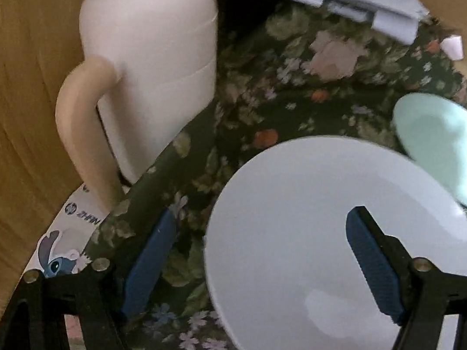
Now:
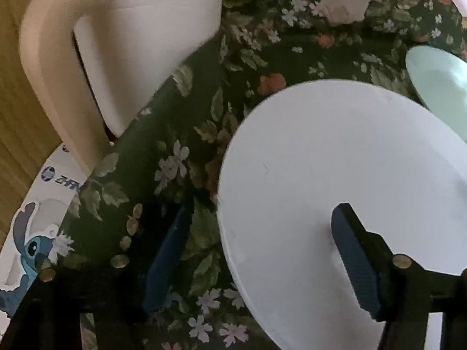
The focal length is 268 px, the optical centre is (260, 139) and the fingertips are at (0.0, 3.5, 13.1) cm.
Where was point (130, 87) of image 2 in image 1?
[141, 145]
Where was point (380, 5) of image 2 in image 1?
[368, 59]
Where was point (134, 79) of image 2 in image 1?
[144, 140]
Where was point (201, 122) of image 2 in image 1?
[198, 176]
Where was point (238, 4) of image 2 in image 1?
[237, 65]
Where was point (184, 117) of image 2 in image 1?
[183, 173]
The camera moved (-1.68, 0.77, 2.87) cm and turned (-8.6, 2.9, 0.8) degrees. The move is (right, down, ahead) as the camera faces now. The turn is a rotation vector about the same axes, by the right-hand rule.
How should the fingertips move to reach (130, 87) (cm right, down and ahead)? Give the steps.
In image 1: (141, 145)
Lens distortion: too large to triangulate
Depth by eye ≈ 11.5 cm
Right of the camera ≈ -6.2 cm
Down from the camera ≈ -2.5 cm
Offset = (right, down, depth) − fingertips = (-6.2, -2.5, 11.5) − (0.0, 3.5, 13.1) = (-6.2, -6.0, -1.6) cm
Between the fingers? no
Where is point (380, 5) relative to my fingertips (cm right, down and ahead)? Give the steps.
In image 1: (368, 59)
Lens distortion: too large to triangulate
Depth by eye ≈ 21.4 cm
Right of the camera ≈ 11.5 cm
Down from the camera ≈ -12.9 cm
Offset = (right, down, depth) − fingertips = (11.5, -12.9, 21.4) − (0.0, 3.5, 13.1) = (11.5, -16.4, 8.3) cm
Between the fingers? no
